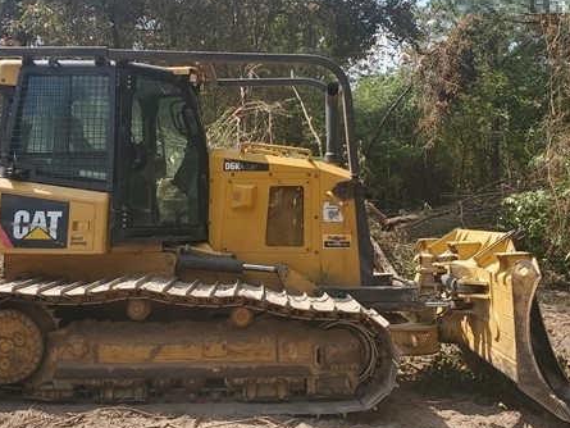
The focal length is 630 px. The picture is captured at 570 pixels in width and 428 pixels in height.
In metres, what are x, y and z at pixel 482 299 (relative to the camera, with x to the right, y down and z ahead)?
(1.47, 0.63, 4.88)

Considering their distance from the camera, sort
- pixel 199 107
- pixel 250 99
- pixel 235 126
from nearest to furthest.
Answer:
pixel 199 107 → pixel 235 126 → pixel 250 99

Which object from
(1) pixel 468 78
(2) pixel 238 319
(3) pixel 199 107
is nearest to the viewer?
(2) pixel 238 319

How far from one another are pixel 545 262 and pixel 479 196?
215cm

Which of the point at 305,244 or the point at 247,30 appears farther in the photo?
the point at 247,30

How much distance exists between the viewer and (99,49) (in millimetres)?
4674

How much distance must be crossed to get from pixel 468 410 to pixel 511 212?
24.0 ft

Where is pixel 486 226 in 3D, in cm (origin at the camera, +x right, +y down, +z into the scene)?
(378, 22, 1220)

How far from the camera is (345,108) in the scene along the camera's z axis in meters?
5.21

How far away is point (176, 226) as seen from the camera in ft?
16.5

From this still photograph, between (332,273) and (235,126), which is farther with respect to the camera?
(235,126)

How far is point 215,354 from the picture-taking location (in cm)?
454

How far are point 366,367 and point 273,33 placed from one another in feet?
44.5

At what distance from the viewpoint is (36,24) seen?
47.1 feet

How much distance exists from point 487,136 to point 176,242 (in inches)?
624

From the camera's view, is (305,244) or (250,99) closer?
(305,244)

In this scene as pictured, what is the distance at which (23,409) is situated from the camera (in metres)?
4.37

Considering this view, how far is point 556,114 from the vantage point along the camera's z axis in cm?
931

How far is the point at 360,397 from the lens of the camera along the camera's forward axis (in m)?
4.54

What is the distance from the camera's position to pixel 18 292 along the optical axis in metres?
4.16

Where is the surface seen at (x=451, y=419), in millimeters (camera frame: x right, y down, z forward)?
(1133, 1401, 4494)

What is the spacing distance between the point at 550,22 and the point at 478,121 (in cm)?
1091

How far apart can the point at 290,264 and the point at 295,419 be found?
4.36 ft
